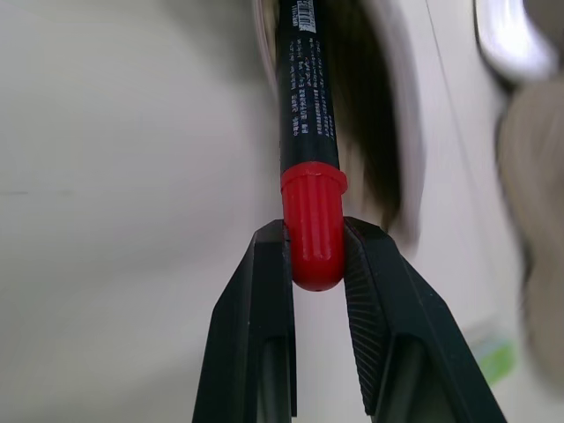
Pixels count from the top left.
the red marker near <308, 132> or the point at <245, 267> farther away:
The red marker near <308, 132>.
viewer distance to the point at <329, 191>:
3.7 inches.
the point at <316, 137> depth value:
4.0 inches.
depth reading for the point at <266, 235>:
3.4 inches.
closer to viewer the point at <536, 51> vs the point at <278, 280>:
The point at <278, 280>.
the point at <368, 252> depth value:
3.0 inches.
